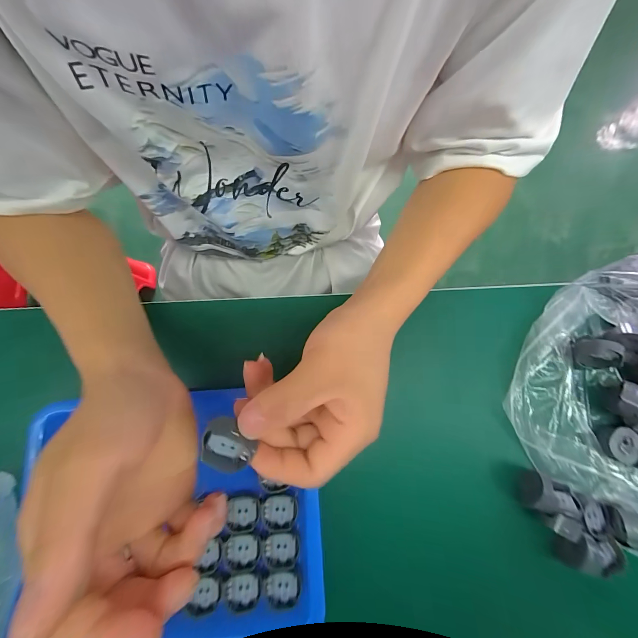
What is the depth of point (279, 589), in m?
0.218
